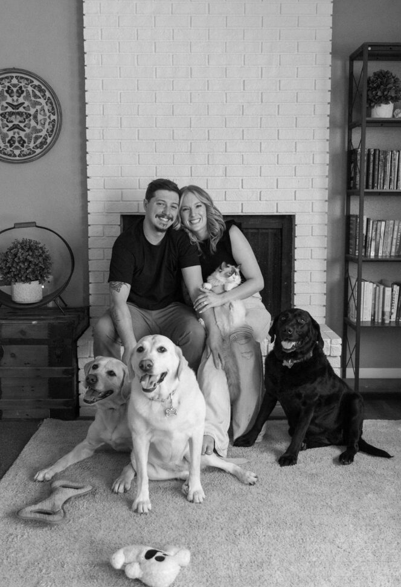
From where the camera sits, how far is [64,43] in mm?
3345

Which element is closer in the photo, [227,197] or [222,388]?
[222,388]

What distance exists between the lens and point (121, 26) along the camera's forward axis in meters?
3.23

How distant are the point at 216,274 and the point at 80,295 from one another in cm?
114

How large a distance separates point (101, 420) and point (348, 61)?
2.62m

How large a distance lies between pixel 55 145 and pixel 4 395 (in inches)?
60.8

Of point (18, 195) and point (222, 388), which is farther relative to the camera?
point (18, 195)

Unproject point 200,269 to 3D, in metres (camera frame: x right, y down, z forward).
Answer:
(0.00, -0.12, 2.84)

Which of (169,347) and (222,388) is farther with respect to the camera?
(222,388)

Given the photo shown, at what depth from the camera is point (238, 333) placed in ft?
8.72

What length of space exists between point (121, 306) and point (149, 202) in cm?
54

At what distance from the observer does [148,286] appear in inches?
111

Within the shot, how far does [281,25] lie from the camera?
3259 mm

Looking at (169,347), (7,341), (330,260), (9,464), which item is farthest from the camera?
(330,260)

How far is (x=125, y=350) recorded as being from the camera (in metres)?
2.55

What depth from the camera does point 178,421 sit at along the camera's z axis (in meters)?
1.97

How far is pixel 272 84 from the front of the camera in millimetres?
3307

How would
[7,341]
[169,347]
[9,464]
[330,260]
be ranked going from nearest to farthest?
1. [169,347]
2. [9,464]
3. [7,341]
4. [330,260]

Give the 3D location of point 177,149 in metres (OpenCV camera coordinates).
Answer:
(-0.14, -0.87, 3.34)

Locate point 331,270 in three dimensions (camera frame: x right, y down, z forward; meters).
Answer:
(0.85, -0.15, 3.58)

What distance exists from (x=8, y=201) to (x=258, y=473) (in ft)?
7.47

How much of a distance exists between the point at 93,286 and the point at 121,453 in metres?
1.25

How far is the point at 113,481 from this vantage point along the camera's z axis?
2.21m
